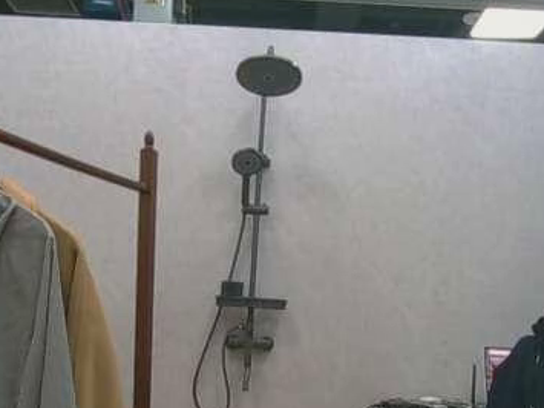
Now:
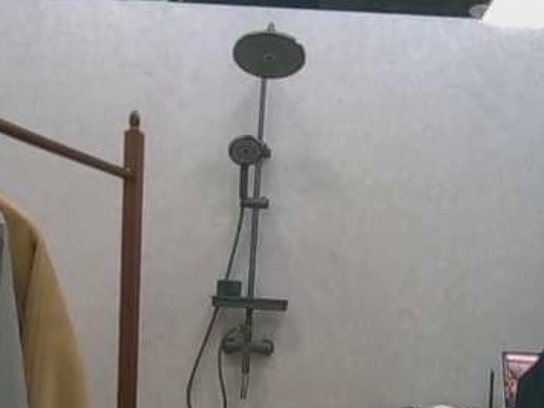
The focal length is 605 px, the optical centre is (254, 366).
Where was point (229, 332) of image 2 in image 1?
[232, 329]
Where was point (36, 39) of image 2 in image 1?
[52, 57]
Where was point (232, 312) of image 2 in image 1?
[234, 310]
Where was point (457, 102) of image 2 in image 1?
[443, 116]
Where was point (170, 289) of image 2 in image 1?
[177, 289]
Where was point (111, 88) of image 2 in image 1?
[122, 103]
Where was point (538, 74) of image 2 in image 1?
[518, 90]
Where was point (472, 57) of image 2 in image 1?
[457, 74]
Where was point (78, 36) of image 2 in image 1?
[92, 55]
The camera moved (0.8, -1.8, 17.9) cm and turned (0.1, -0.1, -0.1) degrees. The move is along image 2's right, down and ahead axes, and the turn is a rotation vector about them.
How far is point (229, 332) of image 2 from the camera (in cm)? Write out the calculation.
In image 1: (232, 329)
Lens distortion: small
With the camera's turn undone = (232, 329) rotated by (-0.1, 0.1, 0.1) degrees = (233, 330)
Parallax in x = 233 − 229 = 4 px, too small to triangulate
Depth by eye ≈ 227.6 cm
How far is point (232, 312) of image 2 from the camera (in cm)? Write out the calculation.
In image 1: (234, 310)
Lens distortion: small
With the camera's turn undone = (234, 310) rotated by (-0.1, 0.1, 0.1) degrees = (235, 311)
Parallax in x = 235 − 232 = 3 px, too small to triangulate
Depth by eye ≈ 229.5 cm
